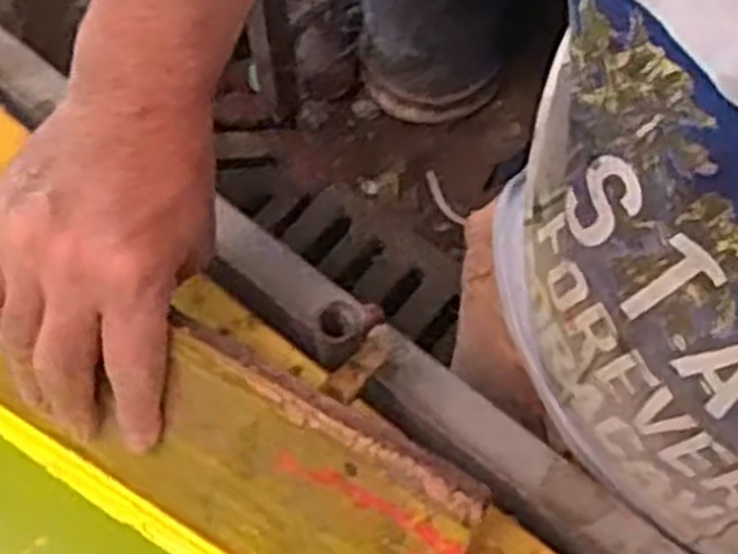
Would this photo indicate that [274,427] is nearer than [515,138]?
Yes

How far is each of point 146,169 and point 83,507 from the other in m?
0.183

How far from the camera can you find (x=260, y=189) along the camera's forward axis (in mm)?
1645

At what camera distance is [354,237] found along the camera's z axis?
156.6cm

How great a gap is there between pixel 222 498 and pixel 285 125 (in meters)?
1.260

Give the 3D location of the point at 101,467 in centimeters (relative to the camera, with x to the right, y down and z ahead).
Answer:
(-12.9, 9.2, 48.9)

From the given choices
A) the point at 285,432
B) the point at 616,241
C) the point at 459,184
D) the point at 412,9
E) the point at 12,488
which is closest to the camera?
the point at 616,241

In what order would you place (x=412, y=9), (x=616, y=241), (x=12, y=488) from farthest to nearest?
(x=412, y=9)
(x=12, y=488)
(x=616, y=241)

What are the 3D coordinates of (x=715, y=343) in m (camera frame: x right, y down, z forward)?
(0.127, 0.024, 0.370)

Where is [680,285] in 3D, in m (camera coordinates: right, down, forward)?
(0.114, 0.003, 0.370)

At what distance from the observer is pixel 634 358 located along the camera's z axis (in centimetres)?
40.9

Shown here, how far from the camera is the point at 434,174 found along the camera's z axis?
1.639 metres

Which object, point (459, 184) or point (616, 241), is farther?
point (459, 184)

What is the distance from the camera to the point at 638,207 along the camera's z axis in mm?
366

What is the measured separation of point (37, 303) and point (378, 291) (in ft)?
3.701

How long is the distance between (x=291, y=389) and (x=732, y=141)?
0.202 metres

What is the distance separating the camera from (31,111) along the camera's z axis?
61.7cm

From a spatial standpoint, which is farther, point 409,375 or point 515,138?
point 515,138

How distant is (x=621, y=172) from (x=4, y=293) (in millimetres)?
258

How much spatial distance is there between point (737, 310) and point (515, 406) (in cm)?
40.5

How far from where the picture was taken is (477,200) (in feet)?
5.409

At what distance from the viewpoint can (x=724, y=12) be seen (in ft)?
0.952

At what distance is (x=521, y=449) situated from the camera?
0.527 m
